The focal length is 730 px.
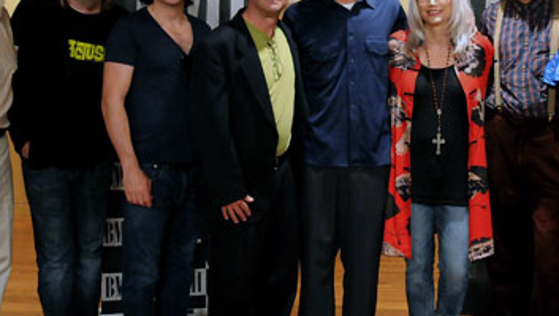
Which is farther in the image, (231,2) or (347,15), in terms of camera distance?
(231,2)

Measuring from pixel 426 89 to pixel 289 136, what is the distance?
1.97ft

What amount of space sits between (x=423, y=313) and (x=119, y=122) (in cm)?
149

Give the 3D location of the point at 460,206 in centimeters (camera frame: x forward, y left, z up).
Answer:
(294, -74, -20)

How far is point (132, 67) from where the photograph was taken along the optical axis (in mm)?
2938

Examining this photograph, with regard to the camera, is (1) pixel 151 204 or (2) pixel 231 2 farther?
(2) pixel 231 2

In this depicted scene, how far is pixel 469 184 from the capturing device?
2939mm

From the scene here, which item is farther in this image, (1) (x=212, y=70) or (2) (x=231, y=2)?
(2) (x=231, y=2)

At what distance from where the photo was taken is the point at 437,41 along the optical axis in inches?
117

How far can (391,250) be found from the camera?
303 centimetres

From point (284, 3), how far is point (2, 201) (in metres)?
1.38

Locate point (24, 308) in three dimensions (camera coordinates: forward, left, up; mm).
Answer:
(4309, 1437, -859)

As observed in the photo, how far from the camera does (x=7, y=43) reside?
304 cm

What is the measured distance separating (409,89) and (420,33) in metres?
0.23

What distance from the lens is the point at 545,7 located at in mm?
3008

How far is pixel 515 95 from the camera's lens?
2.97 metres

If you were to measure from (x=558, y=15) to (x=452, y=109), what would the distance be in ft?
2.05

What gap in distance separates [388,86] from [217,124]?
75cm

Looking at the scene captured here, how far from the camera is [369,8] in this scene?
298 cm

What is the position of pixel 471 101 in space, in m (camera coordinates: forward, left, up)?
(2.92, -0.78, 0.23)

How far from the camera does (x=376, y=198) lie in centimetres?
298
